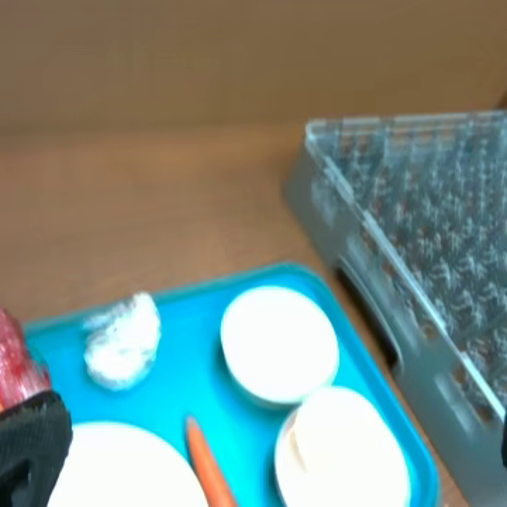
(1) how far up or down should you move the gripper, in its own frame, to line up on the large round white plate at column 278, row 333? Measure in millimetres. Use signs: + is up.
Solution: -208
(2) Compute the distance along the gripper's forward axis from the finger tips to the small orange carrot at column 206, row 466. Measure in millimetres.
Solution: 199
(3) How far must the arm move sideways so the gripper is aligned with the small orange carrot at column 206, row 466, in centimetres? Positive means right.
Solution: -6.9
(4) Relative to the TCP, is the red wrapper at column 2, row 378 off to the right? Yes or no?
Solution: no
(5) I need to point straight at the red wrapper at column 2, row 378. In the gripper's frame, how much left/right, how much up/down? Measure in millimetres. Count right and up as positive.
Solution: [-241, -190]
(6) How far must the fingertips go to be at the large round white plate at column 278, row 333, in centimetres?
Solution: 38.1
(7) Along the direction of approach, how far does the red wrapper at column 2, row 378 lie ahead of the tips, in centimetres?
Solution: 22.7
